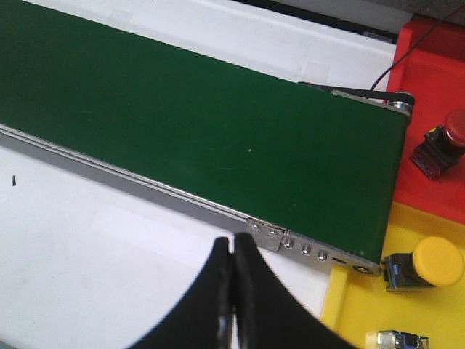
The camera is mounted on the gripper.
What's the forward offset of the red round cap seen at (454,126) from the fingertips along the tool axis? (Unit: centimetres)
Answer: About 21.5 centimetres
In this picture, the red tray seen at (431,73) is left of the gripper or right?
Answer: Right
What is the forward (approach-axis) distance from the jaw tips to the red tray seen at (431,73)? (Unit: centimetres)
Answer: About 35.7 centimetres
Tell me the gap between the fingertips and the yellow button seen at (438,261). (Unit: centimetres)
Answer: About 22.2 centimetres
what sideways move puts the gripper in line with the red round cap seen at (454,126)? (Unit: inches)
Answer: Right 7.9 inches
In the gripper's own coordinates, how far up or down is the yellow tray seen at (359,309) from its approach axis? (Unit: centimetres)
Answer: Down 16.7 centimetres
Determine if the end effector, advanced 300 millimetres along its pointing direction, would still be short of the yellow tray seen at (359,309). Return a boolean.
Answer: False
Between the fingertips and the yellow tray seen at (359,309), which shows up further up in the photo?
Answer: The fingertips
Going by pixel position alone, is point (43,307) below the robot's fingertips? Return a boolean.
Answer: True
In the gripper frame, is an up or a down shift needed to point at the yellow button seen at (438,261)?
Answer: Down
